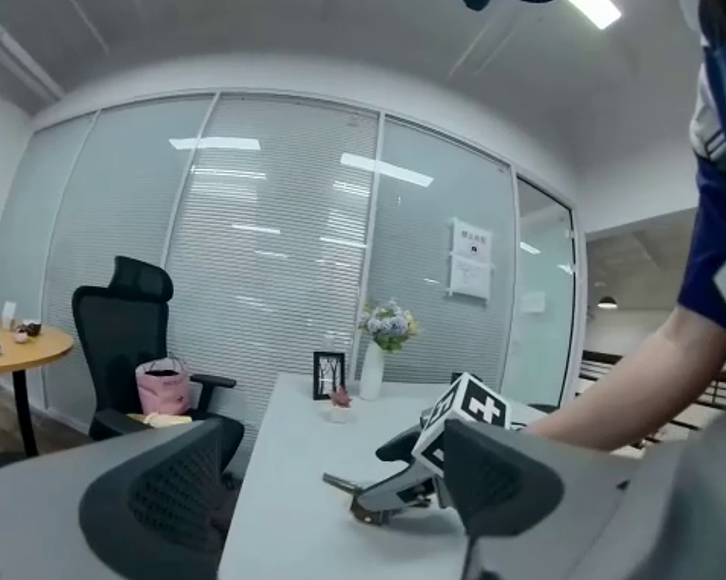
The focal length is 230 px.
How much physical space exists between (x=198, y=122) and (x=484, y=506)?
72.13 inches

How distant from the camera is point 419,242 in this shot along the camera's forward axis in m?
1.342

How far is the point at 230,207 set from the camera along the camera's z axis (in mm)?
1077

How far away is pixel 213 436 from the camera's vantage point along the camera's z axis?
64 millimetres

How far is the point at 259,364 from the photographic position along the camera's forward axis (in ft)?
3.406

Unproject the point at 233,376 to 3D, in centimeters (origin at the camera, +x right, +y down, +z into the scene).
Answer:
(-64.9, 43.5, 99.5)

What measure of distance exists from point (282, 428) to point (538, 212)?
2.369 metres

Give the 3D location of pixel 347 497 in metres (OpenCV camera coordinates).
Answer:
(-0.014, 0.307, 0.264)

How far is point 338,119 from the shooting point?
4.259ft

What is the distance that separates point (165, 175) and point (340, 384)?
1.471 m

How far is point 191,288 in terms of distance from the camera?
98.3 cm

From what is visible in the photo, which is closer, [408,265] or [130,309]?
[130,309]

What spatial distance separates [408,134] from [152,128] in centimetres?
168.0

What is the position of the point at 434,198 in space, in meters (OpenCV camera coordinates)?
(0.452, -0.573, 1.405)

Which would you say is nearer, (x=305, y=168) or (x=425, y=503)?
(x=425, y=503)

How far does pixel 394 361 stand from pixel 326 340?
1.323 feet

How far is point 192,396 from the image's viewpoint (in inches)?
35.41

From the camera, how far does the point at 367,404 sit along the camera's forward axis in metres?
0.679

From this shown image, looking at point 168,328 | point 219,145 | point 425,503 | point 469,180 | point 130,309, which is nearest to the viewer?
point 425,503

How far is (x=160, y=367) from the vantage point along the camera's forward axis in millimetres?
730

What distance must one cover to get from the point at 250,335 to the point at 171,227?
739 millimetres

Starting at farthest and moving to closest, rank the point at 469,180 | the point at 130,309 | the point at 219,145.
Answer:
the point at 469,180
the point at 219,145
the point at 130,309

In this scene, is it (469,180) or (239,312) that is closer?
(239,312)
